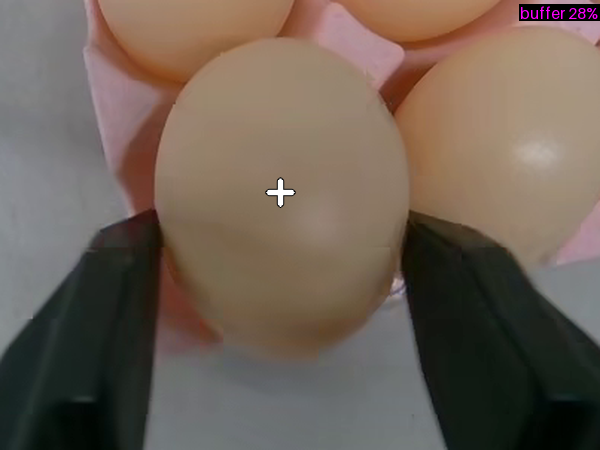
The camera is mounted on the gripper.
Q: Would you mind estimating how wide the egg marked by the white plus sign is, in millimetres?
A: Approx. 40 mm.
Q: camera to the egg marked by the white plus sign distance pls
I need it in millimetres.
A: Approx. 82 mm.
